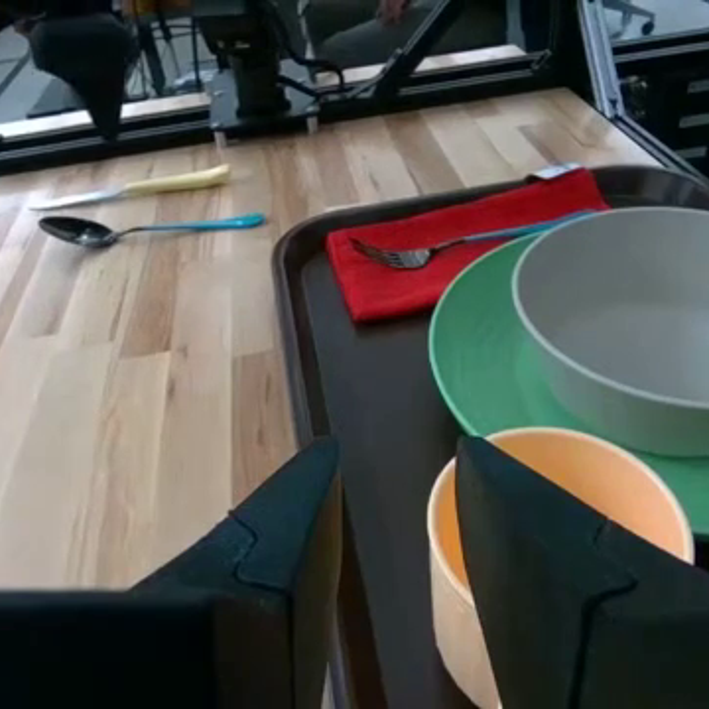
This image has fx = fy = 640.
Prompt: Left or right of the claw is the bowl seen at (702, 323)?
Response: Right, I think.

Prompt: Suppose you drive the end effector forward by 20 centimetres. Would you still come up short of the napkin seen at (386, 292)? Yes or no?
Response: yes

Prompt: Does the hand's line of travel pass the napkin seen at (386, 292) at a distance of 2.8 centimetres or less? Yes or no?
Response: no

Prompt: How much more must the gripper move forward for its fingers to be level with the bowl seen at (702, 323)?
Response: 28.0 centimetres from the fingertips.

